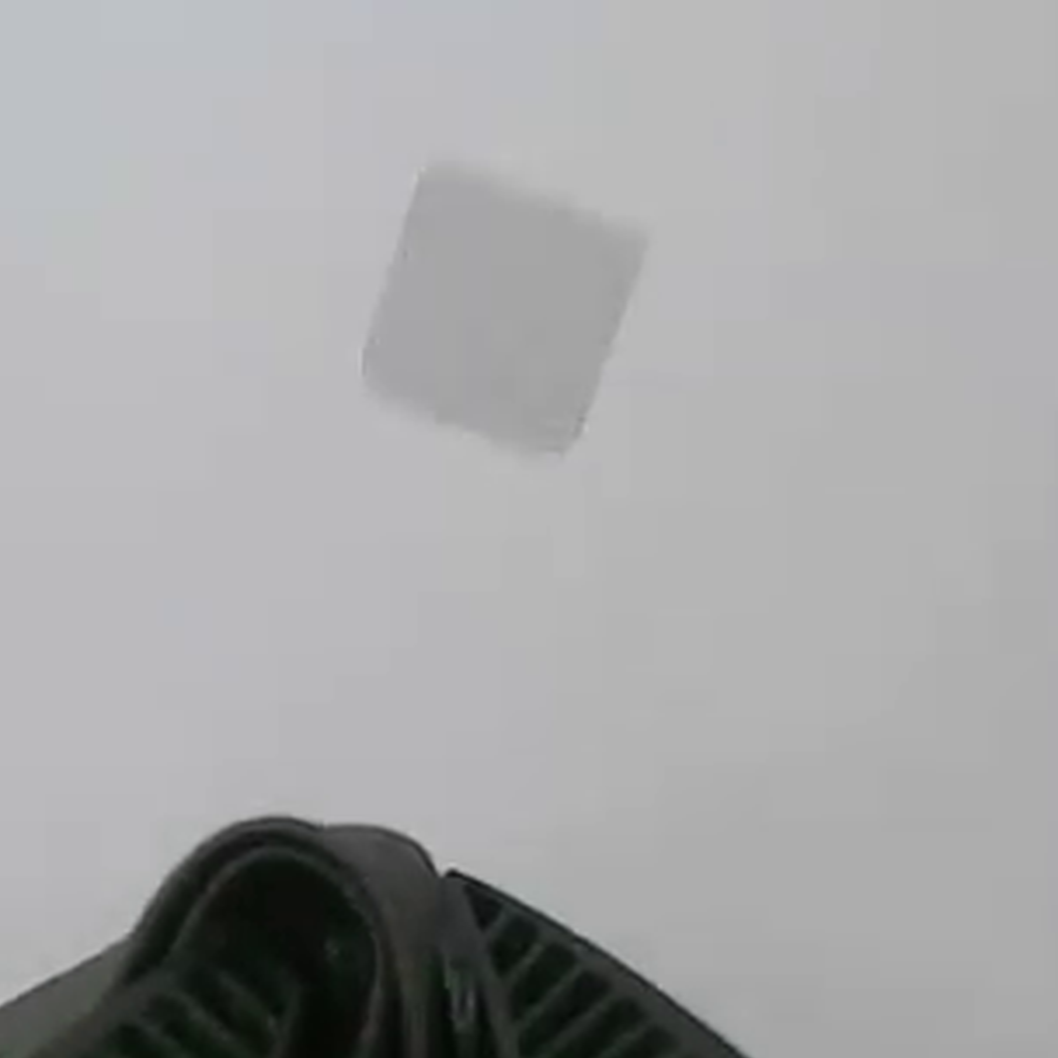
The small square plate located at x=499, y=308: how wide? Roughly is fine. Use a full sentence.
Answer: The width of the small square plate located at x=499, y=308 is 58 millimeters.
